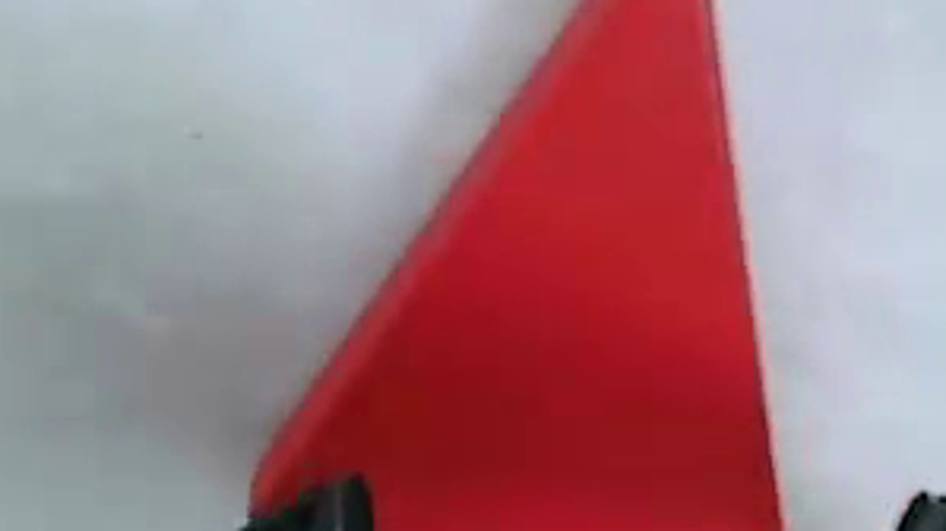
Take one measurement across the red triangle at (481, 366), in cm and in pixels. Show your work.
Real size ~ 4.0 cm
Opposite edges: (308, 390), (753, 330)
Apparent size = sqrt((753 - 308)**2 + (390 - 330)**2) = 449 px
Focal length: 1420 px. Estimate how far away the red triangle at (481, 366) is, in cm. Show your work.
Depth = focal length * real size / apparent size = 1420 * 4.0 / 449 = 12.7 cm
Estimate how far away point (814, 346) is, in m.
0.133
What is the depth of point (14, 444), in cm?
14.0
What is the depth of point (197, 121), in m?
0.122
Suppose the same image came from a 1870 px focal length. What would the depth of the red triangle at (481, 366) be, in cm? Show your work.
Depth = focal length * real size / apparent size = 1870 * 4.0 / 449 = 16.7 cm
